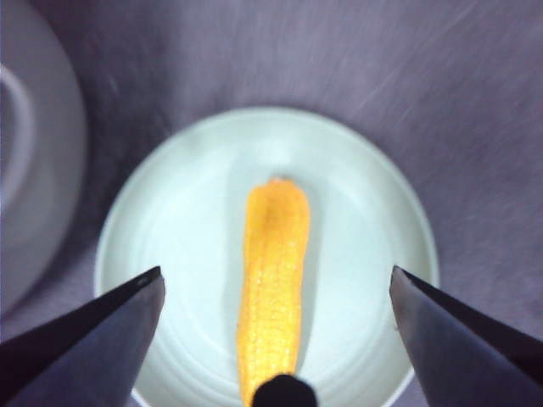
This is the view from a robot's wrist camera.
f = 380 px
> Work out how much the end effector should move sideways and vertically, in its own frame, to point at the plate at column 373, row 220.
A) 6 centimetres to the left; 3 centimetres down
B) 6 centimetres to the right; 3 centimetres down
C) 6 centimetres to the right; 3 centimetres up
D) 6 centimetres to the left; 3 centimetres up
B
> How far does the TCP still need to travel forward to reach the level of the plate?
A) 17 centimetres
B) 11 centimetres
B
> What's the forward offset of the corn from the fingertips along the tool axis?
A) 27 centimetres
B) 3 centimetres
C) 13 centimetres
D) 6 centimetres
D
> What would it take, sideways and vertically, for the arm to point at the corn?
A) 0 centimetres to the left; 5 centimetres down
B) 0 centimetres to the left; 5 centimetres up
A
